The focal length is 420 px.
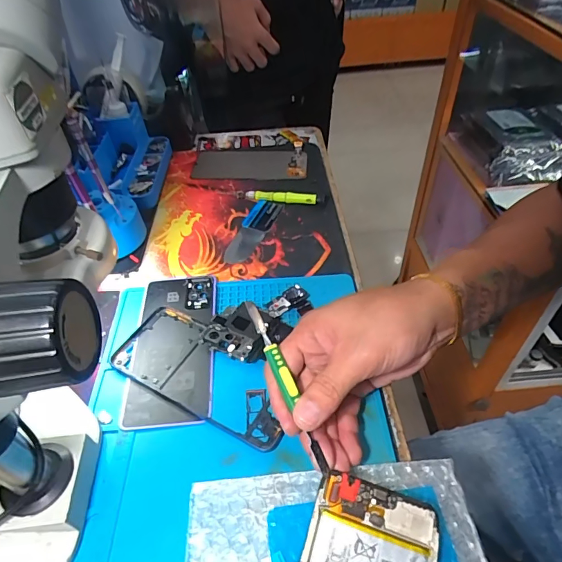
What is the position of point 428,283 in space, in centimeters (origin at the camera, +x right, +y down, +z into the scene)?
(10.1, 0.2, 28.6)

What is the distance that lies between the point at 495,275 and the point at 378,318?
0.369 ft

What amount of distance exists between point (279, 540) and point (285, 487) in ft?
0.102

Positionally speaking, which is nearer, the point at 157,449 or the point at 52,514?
the point at 52,514

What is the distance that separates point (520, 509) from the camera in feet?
1.310

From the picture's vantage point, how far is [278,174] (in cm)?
55.6

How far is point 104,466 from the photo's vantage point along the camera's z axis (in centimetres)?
29.5

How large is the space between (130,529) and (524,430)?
39.9cm

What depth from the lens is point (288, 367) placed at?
27.6 centimetres

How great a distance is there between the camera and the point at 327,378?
0.858ft

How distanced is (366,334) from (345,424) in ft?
0.238

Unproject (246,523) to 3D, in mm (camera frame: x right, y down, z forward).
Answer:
(-22, 153, 261)

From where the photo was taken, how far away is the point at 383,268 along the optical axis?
148.1cm

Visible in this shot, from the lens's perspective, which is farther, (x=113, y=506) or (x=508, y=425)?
(x=508, y=425)

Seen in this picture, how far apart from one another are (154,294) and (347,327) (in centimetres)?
21.8

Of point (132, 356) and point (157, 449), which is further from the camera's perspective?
point (132, 356)

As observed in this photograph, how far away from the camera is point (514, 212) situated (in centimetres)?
38.0

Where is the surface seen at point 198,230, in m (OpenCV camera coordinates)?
(-0.095, -0.059, 0.483)

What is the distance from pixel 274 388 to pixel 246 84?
1.913ft

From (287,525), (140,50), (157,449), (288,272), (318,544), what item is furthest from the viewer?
(140,50)

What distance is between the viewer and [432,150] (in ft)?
2.856

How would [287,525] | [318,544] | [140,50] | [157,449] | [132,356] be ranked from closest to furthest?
[318,544] < [287,525] < [157,449] < [132,356] < [140,50]

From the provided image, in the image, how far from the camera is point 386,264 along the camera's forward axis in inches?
58.24
